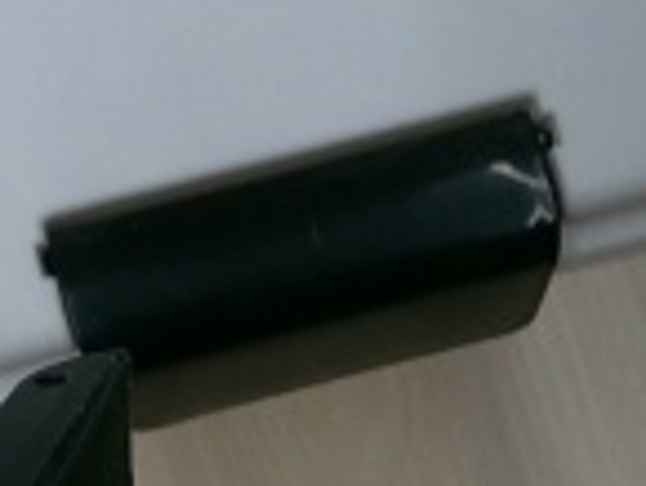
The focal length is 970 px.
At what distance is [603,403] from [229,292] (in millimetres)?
178

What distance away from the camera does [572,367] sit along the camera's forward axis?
0.277m

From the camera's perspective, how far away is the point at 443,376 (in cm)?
27.3

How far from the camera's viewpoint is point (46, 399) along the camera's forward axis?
8.7cm

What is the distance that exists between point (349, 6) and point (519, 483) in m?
0.175

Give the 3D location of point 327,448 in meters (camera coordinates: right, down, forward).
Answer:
(0.001, 0.058, 0.268)

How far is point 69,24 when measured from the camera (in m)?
0.133

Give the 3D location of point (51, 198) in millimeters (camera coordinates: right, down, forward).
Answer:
(-36, -6, 129)

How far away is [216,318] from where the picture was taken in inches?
5.07

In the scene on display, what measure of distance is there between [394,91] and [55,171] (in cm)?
4.7

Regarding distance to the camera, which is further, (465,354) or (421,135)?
(465,354)

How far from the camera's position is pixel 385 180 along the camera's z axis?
132 millimetres

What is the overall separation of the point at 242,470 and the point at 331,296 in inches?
5.81

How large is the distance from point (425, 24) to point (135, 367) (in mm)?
61

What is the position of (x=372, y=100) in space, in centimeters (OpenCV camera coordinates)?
(0.7, -1.9, 13.4)

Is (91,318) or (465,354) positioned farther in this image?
(465,354)

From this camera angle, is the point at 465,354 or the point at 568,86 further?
the point at 465,354

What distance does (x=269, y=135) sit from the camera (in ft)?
0.434

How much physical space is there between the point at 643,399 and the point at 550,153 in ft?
0.541

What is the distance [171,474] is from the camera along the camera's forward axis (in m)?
0.264

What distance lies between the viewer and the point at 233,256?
5.06 inches
